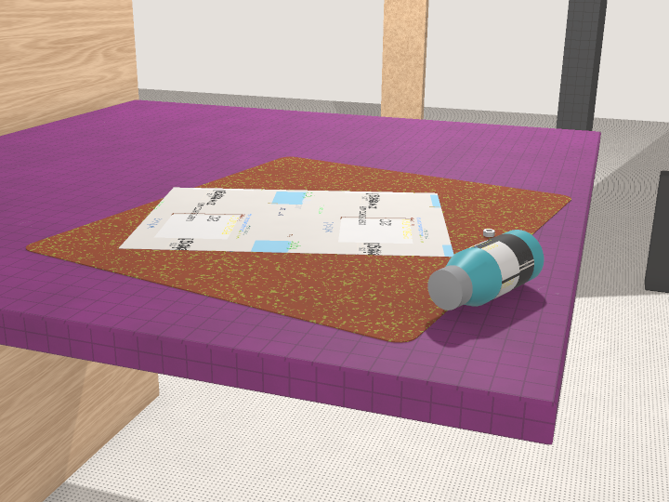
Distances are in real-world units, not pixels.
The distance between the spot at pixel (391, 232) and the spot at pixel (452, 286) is 204 mm.
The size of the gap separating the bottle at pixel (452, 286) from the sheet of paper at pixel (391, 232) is 52 mm.
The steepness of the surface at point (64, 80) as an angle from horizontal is 90 deg.
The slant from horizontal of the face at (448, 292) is 90 deg.
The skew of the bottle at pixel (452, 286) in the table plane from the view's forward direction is 43 deg.
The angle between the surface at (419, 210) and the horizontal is 0 deg.
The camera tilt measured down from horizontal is 19 deg.
